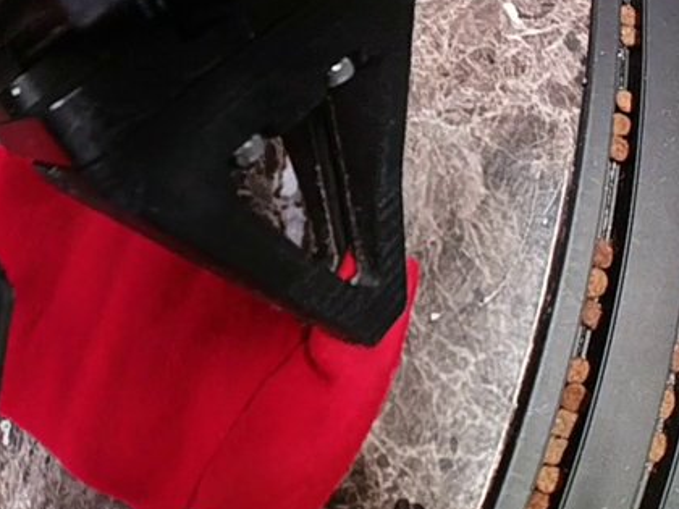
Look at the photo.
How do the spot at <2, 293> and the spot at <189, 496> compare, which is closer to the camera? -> the spot at <2, 293>
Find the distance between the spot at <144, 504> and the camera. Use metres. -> 0.130 meters
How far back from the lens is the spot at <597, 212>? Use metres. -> 0.145 meters
